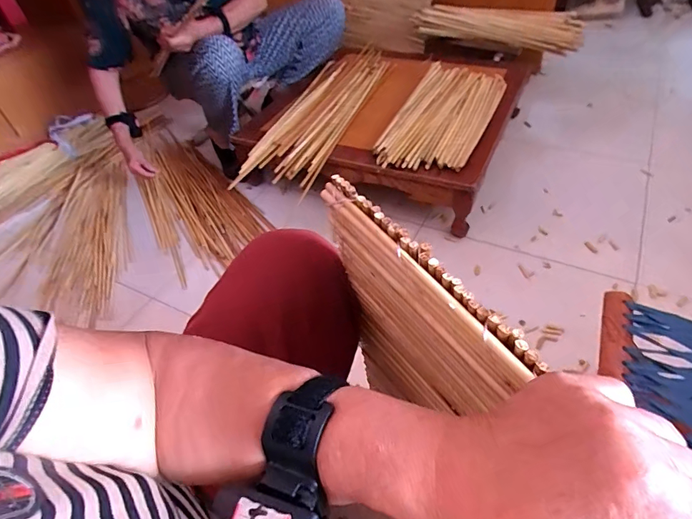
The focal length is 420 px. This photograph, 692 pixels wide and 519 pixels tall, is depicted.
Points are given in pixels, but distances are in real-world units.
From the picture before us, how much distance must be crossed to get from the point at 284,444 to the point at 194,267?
97.9 cm

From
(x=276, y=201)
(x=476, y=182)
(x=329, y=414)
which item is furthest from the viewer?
(x=276, y=201)

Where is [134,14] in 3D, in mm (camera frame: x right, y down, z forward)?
(-575, -664, 1136)

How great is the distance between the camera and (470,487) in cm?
18.7

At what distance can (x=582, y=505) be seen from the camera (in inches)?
6.38

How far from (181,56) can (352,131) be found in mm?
475

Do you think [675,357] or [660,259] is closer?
[675,357]

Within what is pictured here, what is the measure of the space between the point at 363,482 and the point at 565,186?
3.743 ft

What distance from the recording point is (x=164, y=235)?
3.910ft

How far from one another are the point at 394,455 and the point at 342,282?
274 mm

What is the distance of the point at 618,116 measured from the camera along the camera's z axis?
1.378 meters

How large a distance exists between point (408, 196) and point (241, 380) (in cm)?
83.4

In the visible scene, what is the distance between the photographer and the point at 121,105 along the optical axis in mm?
1345

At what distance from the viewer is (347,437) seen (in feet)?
0.723

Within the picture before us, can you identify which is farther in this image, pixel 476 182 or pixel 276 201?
pixel 276 201

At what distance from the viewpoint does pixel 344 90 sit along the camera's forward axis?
4.167ft

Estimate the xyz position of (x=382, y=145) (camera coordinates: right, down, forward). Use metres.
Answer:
(0.089, -0.275, 1.009)

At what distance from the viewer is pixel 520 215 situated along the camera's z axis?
1088 mm

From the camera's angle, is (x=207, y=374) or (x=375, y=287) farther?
(x=375, y=287)

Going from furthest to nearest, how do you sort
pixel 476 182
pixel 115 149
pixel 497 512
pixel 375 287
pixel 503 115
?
pixel 115 149
pixel 503 115
pixel 476 182
pixel 375 287
pixel 497 512

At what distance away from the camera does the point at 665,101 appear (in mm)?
1378

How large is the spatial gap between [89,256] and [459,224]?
1034 millimetres

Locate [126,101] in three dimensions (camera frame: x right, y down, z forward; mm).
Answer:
(-764, -550, 1461)
